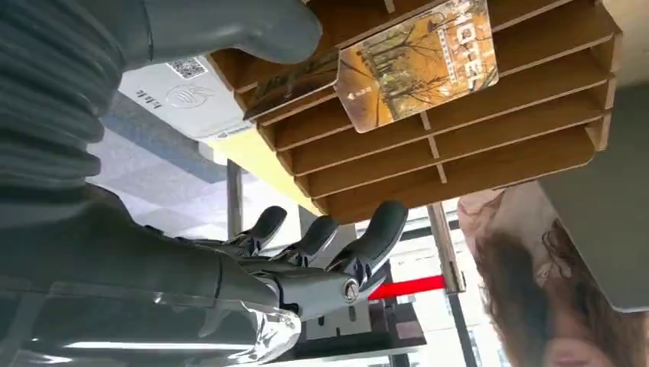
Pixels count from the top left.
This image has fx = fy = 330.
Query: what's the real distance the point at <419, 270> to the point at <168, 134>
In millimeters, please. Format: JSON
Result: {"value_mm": 2742}
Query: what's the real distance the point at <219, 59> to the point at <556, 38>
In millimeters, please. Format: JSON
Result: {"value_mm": 194}
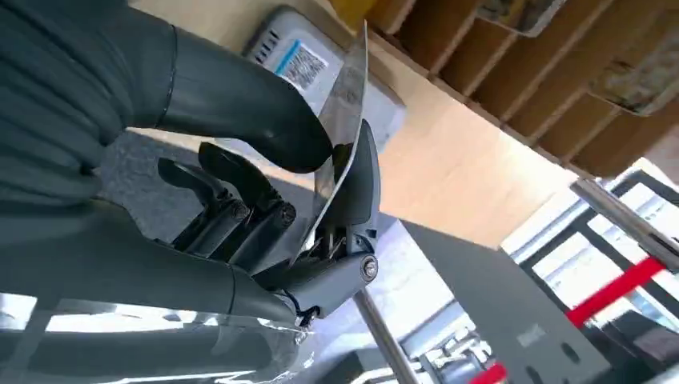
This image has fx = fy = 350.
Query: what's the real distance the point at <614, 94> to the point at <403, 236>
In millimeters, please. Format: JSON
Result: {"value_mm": 1853}
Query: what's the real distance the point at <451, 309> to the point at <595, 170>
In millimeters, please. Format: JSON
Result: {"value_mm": 3325}
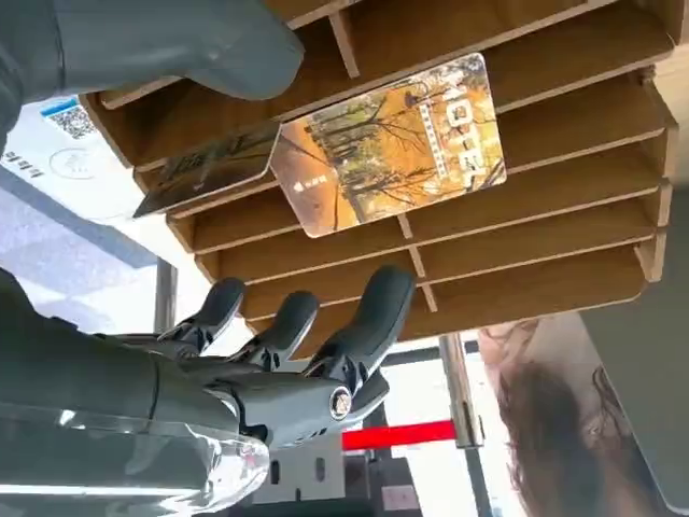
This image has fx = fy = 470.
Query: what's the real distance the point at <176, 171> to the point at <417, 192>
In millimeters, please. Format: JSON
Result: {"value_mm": 100}
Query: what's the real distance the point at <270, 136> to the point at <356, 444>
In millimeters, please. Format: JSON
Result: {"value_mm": 1106}
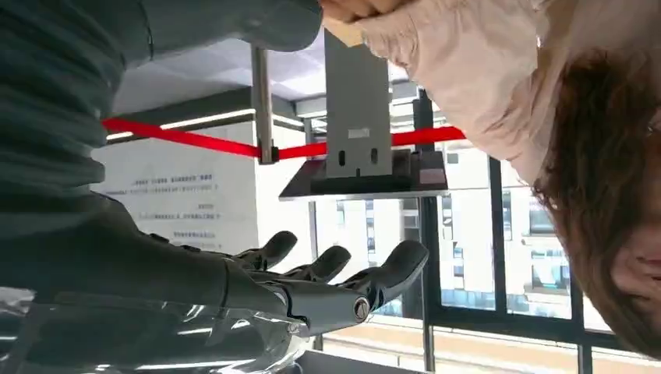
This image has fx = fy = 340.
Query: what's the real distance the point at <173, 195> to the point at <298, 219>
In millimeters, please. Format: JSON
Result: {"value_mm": 1329}
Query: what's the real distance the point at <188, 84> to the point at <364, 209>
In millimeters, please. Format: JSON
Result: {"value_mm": 2091}
